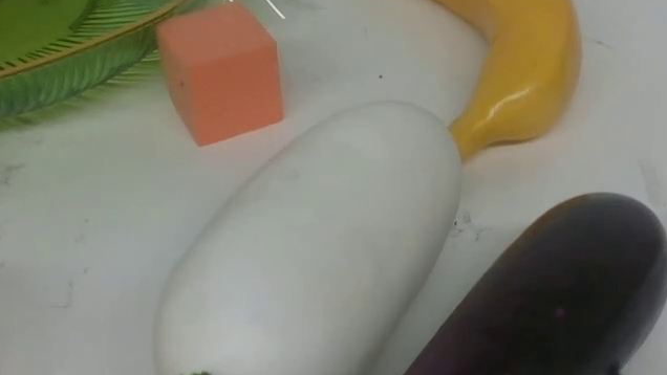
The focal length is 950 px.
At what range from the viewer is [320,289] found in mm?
233

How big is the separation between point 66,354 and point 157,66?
0.145 meters

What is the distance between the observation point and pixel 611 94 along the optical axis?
36.0 cm

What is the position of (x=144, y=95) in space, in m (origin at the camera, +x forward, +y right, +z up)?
(0.376, -0.075, 0.036)

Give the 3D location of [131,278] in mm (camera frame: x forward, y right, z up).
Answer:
(305, -65, -29)

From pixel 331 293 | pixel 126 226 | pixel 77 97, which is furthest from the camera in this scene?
pixel 77 97

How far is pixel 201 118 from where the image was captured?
1.135 ft

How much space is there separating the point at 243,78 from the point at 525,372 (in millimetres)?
164

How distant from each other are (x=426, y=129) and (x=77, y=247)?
0.123 m

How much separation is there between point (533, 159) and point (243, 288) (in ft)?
0.483

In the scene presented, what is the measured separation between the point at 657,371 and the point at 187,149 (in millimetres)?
180

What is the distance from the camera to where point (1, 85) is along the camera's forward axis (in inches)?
13.21

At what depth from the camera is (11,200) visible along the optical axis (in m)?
0.335

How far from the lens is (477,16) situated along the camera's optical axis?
0.379 meters

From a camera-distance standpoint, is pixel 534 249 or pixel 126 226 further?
pixel 126 226

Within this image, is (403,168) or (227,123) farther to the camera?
(227,123)

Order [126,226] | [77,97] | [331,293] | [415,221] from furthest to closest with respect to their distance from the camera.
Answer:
[77,97] → [126,226] → [415,221] → [331,293]

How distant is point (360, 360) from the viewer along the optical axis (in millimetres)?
240

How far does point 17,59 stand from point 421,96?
0.168 meters

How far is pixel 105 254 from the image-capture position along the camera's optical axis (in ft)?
1.029

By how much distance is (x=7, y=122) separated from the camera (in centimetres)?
36.7

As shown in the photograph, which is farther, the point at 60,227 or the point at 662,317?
the point at 60,227

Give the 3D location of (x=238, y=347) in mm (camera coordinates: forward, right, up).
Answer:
(219, -22, -37)
